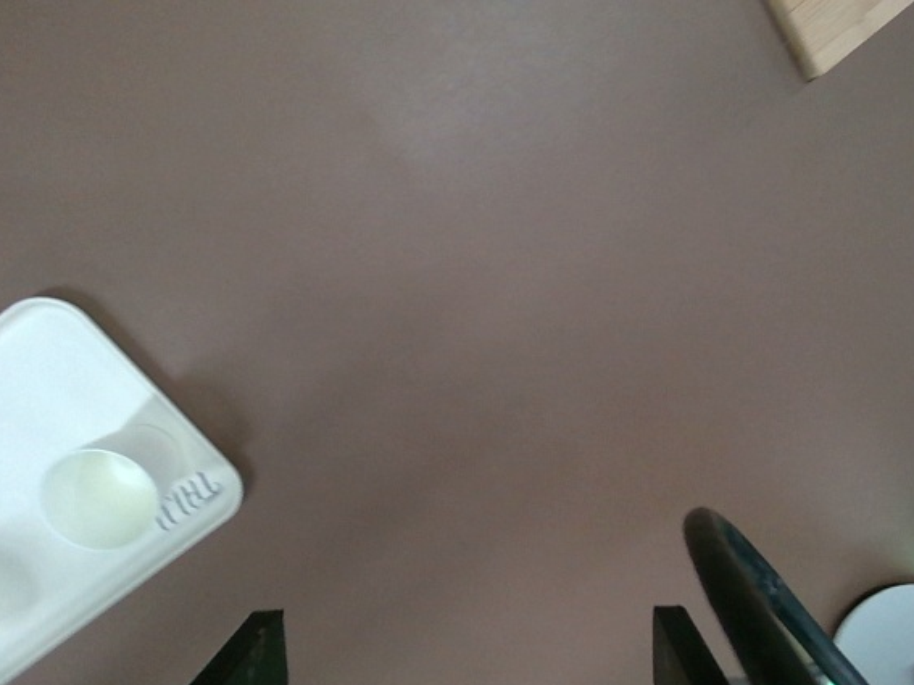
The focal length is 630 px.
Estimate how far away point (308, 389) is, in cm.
51.0
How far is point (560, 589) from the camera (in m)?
0.599
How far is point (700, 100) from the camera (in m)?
0.500
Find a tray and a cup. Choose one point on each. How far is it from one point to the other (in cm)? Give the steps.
Tray: pixel (39, 387), depth ≈ 47.2 cm
Cup: pixel (100, 497), depth ≈ 43.6 cm
Difference across the image ≈ 10.5 cm
Depth difference = 47.2 - 43.6 = 3.6 cm
Distance = sqrt(difference across the image^2 + depth difference^2) = sqrt(10.5^2 + 3.6^2) = 11.1 cm
